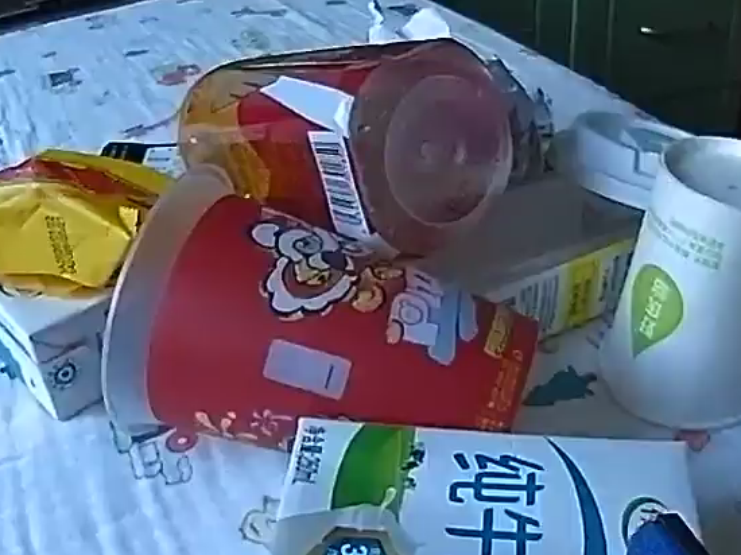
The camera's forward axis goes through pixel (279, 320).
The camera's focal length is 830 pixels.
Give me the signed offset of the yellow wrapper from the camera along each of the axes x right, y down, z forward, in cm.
(-8.1, -2.1, 27.1)
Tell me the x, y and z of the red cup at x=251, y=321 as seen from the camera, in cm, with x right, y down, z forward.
(-1.1, 0.9, 23.0)
